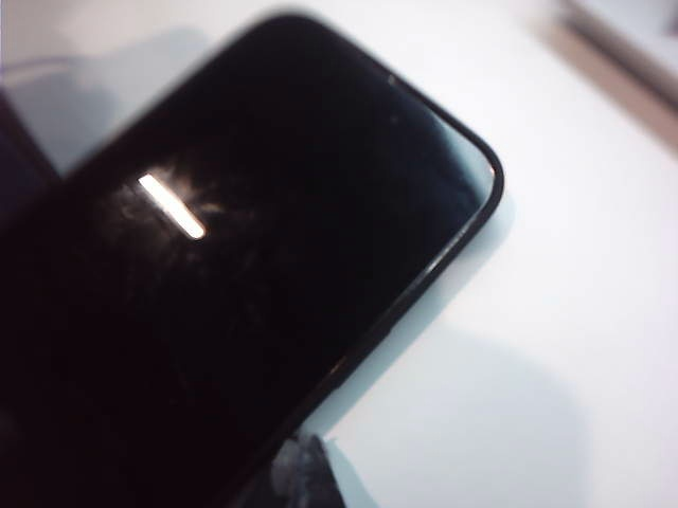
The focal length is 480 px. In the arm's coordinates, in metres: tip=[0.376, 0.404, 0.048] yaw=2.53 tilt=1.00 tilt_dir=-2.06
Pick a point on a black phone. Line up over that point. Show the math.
Black phone: pixel (245, 287)
Spot straight below the gripper: (315, 443)
Error right in the image ≈ -0.017 m
Error up in the image ≈ 0.035 m
Image right, in the arm's axes = (cos(yaw), sin(yaw)) = (cos(2.53), sin(2.53)) = (-0.819, 0.574)
Image up, in the arm's axes = (-sin(yaw), cos(yaw)) = (-0.574, -0.819)
Move = error right × image right + error up × image up = -0.017 × (-0.819, 0.574) + 0.035 × (-0.574, -0.819) = (-0.006, -0.038) m
Target = tip + move = (0.376, 0.404) + (-0.006, -0.038) = (0.370, 0.366) m
Length of the move = √((-0.006)² + (-0.038)²) = 0.038 m
Lined up before the move (within 0.02 m)? 0.038 ≥ 0.02, so no
